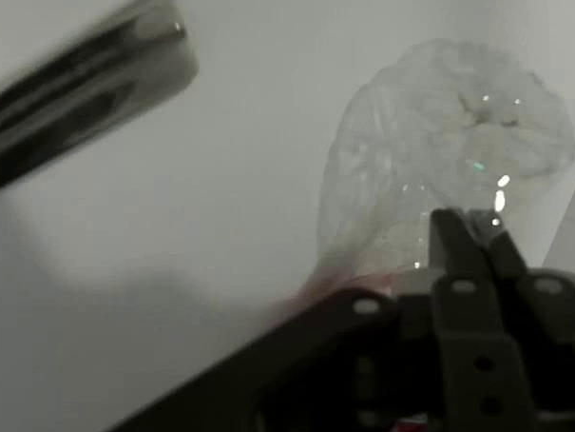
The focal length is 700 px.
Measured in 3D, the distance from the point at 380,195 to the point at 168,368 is 7.9 centimetres.
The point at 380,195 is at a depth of 21.0 centimetres.
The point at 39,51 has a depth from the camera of 12.8 centimetres.
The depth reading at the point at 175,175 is 16.8 centimetres.
